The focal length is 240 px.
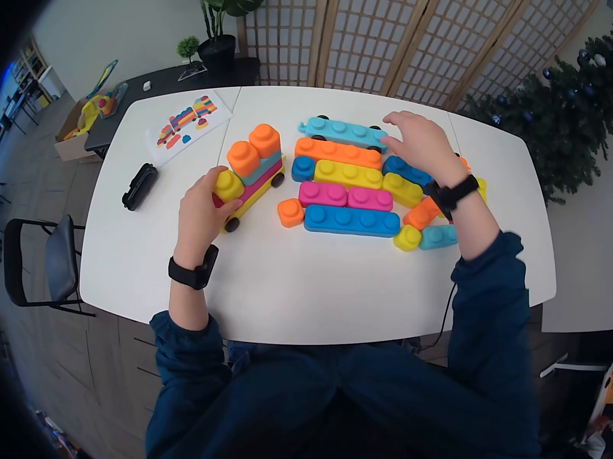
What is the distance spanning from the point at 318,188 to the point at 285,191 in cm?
7.1

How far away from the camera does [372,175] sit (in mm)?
431

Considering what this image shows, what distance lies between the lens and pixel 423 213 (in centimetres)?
41.8

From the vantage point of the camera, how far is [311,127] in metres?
0.463

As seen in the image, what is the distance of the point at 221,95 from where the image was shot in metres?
0.514

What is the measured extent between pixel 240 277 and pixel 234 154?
0.222 metres

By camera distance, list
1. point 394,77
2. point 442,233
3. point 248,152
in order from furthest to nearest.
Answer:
point 394,77
point 442,233
point 248,152

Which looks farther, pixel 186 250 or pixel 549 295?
pixel 549 295

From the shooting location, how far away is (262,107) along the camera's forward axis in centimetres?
52.0

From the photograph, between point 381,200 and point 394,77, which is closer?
point 381,200

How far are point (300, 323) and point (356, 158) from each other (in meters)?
0.334

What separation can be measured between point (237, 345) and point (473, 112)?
4.616ft

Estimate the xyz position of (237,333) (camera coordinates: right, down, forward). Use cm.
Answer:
(-13.1, 18.9, 39.1)

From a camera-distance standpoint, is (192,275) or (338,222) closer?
(192,275)

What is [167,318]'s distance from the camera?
0.295 meters

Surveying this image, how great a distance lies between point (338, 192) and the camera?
16.61 inches

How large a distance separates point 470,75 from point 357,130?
103.0 centimetres

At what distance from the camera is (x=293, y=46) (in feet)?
2.831

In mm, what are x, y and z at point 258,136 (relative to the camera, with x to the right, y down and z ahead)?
(-75, -139, 333)

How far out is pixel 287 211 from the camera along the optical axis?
0.411 metres

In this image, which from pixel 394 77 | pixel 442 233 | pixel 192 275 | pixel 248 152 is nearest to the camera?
pixel 192 275

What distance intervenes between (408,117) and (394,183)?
0.505 feet

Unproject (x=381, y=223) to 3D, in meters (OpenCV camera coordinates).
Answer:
(0.136, -0.011, 0.412)
